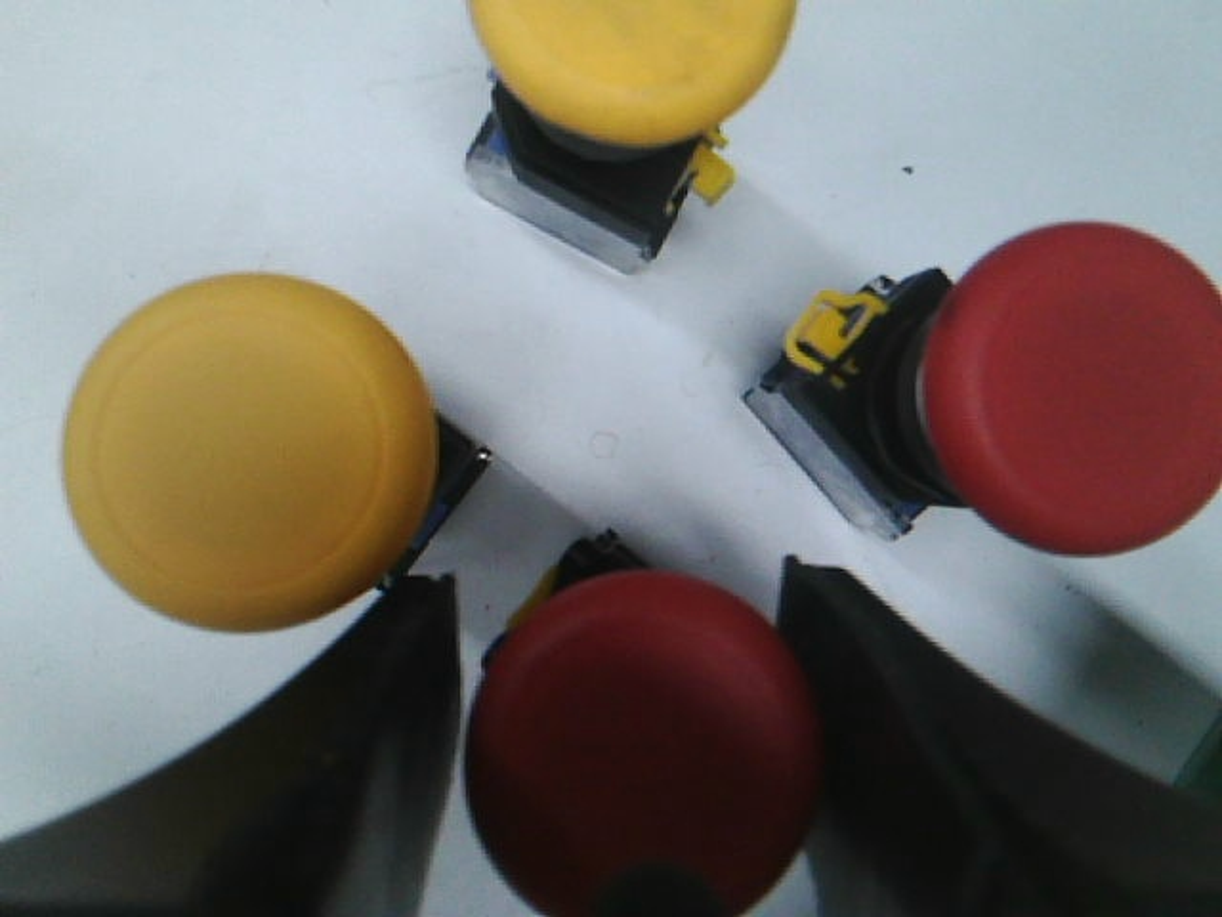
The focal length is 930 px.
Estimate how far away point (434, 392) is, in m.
0.176
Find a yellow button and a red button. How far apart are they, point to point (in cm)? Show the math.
Yellow button: pixel (247, 449), depth ≈ 9.9 cm
Red button: pixel (644, 736), depth ≈ 9.8 cm
Difference across the image ≈ 5.1 cm
Depth difference = 9.9 - 9.8 = 0.1 cm
Total distance = √(difference across the image² + depth difference²) = √(5.1² + 0.1²) = 5.1 cm
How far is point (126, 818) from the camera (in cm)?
6.7
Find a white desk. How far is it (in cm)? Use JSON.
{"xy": [231, 153], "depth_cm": 17.6}
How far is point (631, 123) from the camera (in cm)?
10.7
